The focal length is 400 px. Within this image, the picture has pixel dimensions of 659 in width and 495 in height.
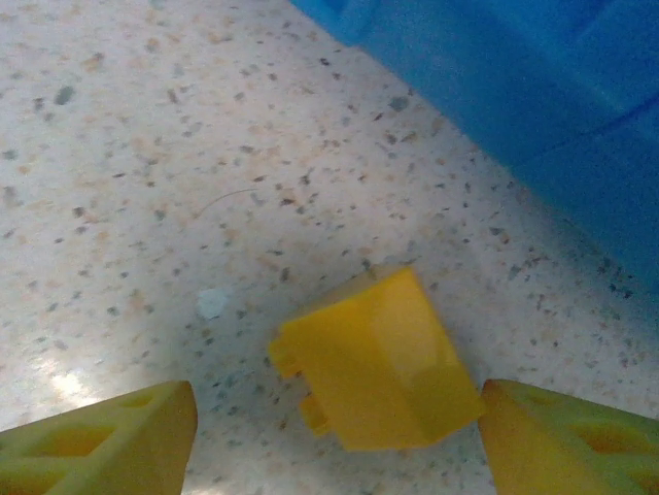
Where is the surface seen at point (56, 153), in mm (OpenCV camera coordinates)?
(-69, -25, 100)

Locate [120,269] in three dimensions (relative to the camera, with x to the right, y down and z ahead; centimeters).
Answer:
(-5.3, 0.5, 10.1)

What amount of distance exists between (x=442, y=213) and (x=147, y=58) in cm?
8.6

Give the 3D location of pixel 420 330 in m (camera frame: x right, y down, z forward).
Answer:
(0.017, 0.015, 0.079)

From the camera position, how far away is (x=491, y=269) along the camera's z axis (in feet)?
0.354

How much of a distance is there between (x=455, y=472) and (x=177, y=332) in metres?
0.081

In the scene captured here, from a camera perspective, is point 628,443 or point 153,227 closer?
point 628,443

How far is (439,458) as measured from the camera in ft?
0.347

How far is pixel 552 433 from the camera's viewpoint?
66mm

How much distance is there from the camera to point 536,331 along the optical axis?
10.8 centimetres

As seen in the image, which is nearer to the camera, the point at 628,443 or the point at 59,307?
the point at 628,443

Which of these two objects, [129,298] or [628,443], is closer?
[628,443]

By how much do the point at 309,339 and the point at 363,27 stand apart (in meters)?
0.062

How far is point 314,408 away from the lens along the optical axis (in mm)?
98

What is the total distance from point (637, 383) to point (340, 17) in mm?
121

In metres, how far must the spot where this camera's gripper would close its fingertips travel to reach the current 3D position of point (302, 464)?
0.024

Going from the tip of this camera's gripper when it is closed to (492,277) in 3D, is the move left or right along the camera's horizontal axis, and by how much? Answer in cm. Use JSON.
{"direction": "right", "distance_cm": 4.2}

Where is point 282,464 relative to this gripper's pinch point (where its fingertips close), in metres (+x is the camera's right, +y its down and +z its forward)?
(-0.014, 0.020, 0.010)

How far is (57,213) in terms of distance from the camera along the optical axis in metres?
0.100

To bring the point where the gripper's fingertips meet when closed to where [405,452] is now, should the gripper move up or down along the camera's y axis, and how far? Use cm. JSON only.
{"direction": "down", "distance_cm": 1.8}

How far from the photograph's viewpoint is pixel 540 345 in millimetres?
108

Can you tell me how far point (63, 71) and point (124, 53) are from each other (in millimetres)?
16

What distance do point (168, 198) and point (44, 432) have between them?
5.6cm

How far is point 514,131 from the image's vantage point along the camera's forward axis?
72 mm

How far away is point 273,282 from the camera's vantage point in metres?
0.104
